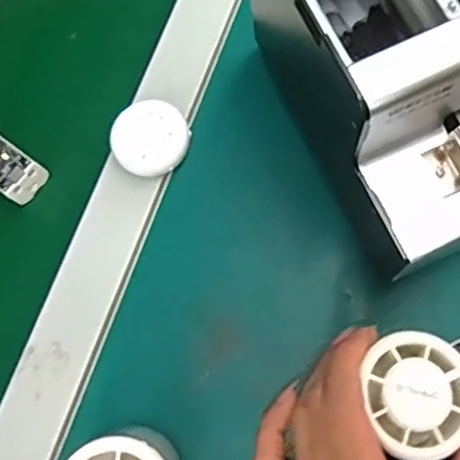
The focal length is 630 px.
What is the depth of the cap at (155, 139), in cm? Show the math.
Edges: (108, 139), (190, 139)
Physical span ≈ 5.2 cm
Span in pixels = 190 - 108 = 82 px
Distance = focal length × physical span / span in pixels = 630 × 5.2 / 82 = 40.0 cm
